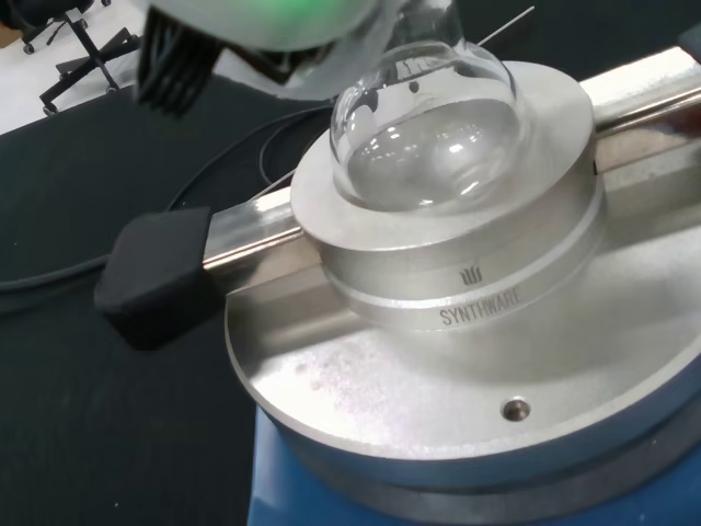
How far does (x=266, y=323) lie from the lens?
0.612 ft

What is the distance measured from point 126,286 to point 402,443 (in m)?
0.088

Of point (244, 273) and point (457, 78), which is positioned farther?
point (244, 273)

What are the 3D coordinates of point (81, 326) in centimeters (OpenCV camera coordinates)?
(-16.7, 3.8, 41.4)

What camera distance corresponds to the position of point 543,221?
0.487 feet

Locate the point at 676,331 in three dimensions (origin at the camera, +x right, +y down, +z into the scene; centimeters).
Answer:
(6.6, 1.4, 13.9)

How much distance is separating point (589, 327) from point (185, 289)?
101 millimetres

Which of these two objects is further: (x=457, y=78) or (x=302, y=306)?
(x=302, y=306)

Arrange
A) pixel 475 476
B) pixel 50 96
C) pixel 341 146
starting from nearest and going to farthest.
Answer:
pixel 475 476 → pixel 341 146 → pixel 50 96

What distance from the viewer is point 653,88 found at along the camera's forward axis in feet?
0.534

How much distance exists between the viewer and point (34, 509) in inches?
12.43

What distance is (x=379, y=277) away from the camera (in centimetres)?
15.8

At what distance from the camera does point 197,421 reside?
1.057ft

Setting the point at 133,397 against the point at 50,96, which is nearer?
the point at 133,397

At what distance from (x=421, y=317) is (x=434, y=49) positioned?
0.063 metres

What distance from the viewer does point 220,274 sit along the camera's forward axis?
0.180 meters

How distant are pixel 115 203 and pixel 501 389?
0.440 meters

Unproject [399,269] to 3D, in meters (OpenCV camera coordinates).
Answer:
(0.010, 0.001, 0.153)

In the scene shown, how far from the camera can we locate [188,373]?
349 millimetres

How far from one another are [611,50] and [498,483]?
397 millimetres

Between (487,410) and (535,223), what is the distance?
4.2 cm

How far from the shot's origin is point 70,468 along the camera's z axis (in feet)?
1.074

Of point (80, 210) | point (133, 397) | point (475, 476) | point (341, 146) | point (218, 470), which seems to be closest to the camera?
point (475, 476)
